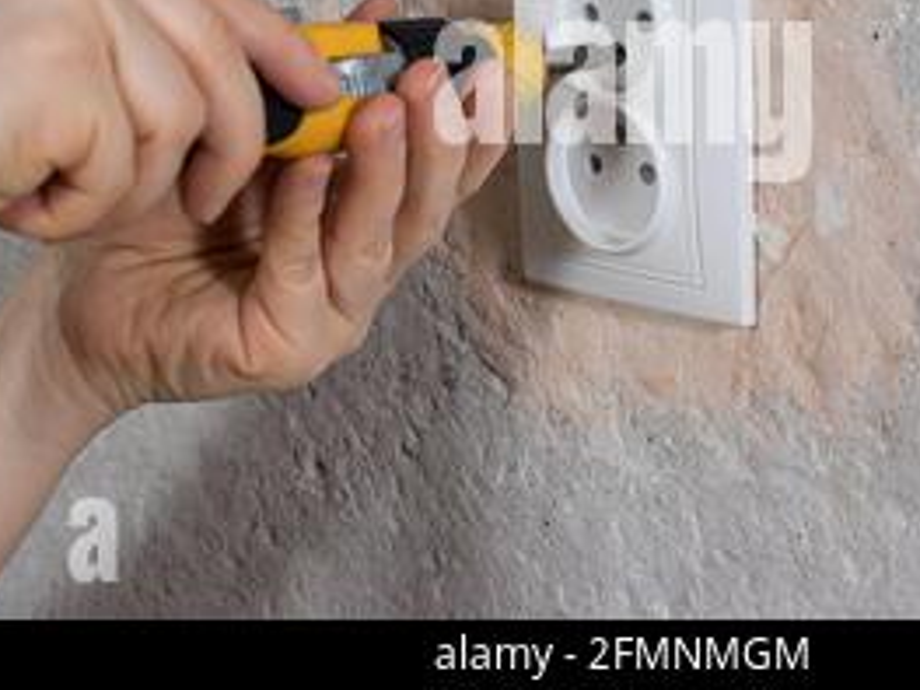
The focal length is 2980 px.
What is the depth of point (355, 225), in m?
0.750
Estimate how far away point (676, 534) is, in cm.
80.1
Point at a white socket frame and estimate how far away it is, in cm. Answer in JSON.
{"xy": [694, 169], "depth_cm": 77.0}
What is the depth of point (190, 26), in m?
0.673
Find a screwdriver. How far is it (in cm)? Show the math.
Location: (383, 71)
Edge pixels: (267, 110), (536, 40)
Size in pixels = sqrt((536 - 267)^2 + (110 - 40)^2) = 278 px
Real size: about 6.8 cm
Depth = focal length * real size / size in pixels = 2980 * 6.8 / 278 = 72.9 cm
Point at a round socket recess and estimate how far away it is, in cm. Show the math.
Location: (606, 176)
Edge pixels: (578, 99), (631, 250)
Size in pixels = sqrt((631 - 578)^2 + (250 - 99)^2) = 160 px
Real size: about 4.2 cm
Depth = focal length * real size / size in pixels = 2980 * 4.2 / 160 = 78.2 cm
